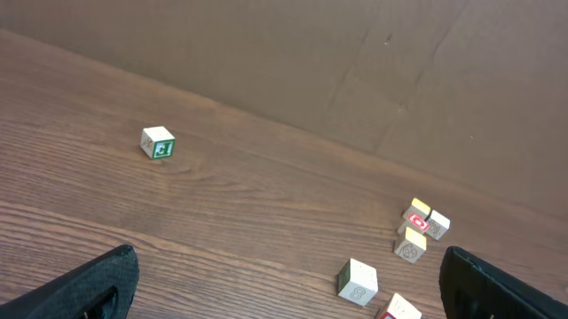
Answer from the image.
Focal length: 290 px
range to the pale block at (438, 221) from gripper tips: 439 millimetres
tool tip to the white block at (411, 240) along axis: 226 millimetres
gripper lateral delta to the white block at (411, 240): right by 168 millimetres
